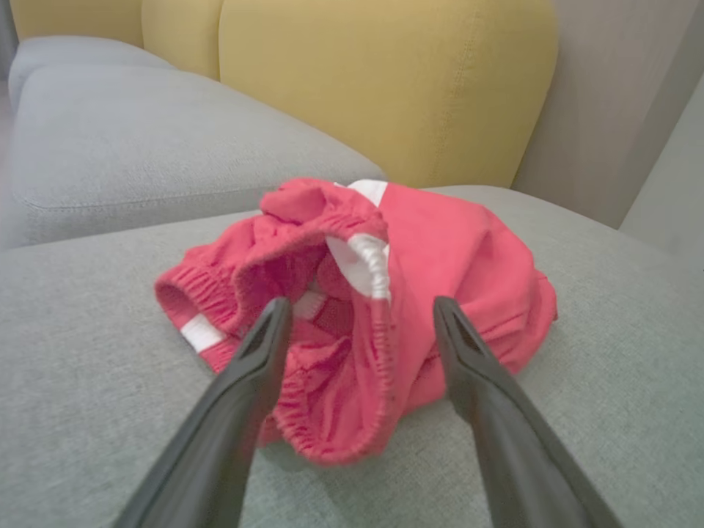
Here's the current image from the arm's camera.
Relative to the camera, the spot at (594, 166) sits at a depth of 71.6 centimeters.
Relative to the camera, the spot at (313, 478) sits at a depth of 12.9 centimeters.
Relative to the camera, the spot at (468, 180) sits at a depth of 71.0 centimeters.
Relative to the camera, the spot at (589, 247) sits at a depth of 37.7 centimeters.
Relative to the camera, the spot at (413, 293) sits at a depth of 16.5 centimeters.
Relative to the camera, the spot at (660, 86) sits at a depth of 61.4 centimeters.
